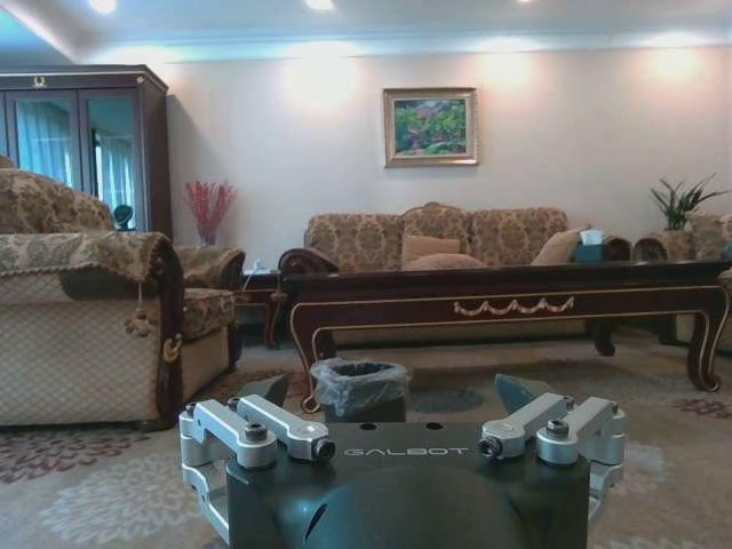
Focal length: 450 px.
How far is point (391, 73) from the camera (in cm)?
384.8
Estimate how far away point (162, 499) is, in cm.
108.5
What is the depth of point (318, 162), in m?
3.849
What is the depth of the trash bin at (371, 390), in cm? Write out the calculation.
Real span ≈ 23.3 cm
Endpoints: (316, 390), (407, 390)
Span in the image = 407 − 316 = 91 px
Depth = focal length × real span / span in the image = 450 × 23.3 / 91 = 115.2 cm
